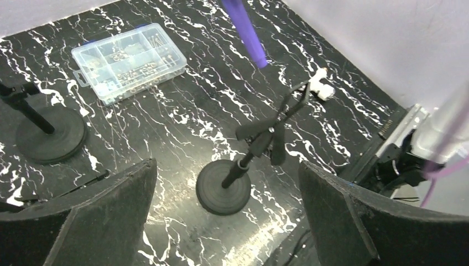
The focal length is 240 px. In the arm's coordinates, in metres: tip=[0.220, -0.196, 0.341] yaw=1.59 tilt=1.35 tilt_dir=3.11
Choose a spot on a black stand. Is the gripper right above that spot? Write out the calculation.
Black stand: pixel (51, 133)
Spot straight below the gripper: (188, 224)
Gap right in the image ~ -0.260 m
Gap up in the image ~ 0.147 m
Image right, in the arm's axes = (cos(yaw), sin(yaw)) = (cos(1.59), sin(1.59)) = (-0.019, 1.000)
Image up, in the arm's axes = (-sin(yaw), cos(yaw)) = (-1.000, -0.019)
Move = gap right * image right + gap up * image up = -0.260 * (-0.019, 1.000) + 0.147 * (-1.000, -0.019) = (-0.142, -0.263) m
Goal = tip + move = (0.220, -0.196) + (-0.142, -0.263) = (0.078, -0.459) m
Distance to move = sqrt((-0.142)**2 + (-0.263)**2) = 0.299 m
Lined up (within 0.02 m)? 0.299 >= 0.02, so no
